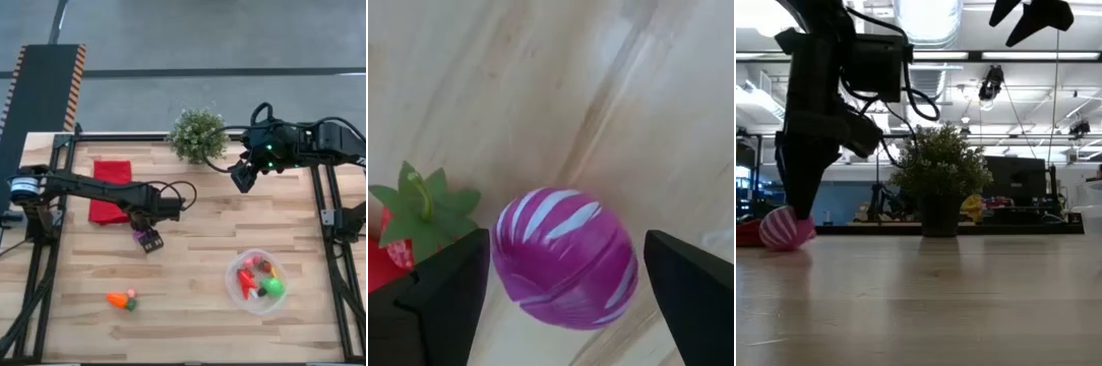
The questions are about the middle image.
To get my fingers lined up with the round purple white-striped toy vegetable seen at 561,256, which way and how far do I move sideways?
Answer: Approximately 0.3 cm left.
